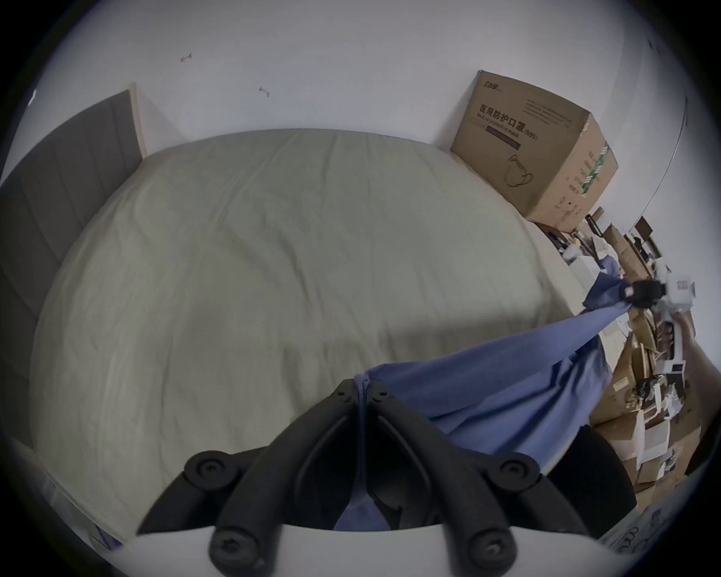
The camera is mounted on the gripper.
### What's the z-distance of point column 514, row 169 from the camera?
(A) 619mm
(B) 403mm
A

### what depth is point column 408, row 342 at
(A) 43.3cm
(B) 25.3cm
B

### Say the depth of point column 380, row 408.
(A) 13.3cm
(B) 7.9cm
B

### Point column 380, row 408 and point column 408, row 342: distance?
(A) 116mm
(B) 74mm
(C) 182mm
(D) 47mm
C

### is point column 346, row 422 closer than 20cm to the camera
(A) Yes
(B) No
A

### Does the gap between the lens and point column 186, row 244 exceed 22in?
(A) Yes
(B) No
B

